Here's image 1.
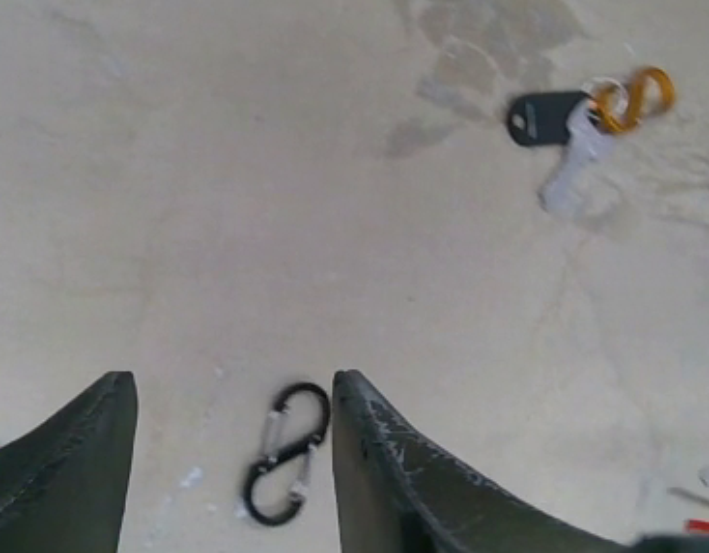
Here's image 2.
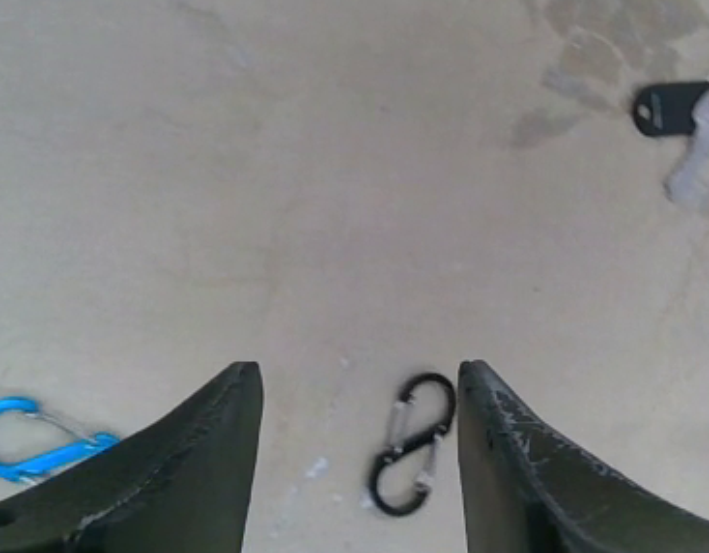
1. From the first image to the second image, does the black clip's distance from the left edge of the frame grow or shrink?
Grow.
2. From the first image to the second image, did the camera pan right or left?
Left.
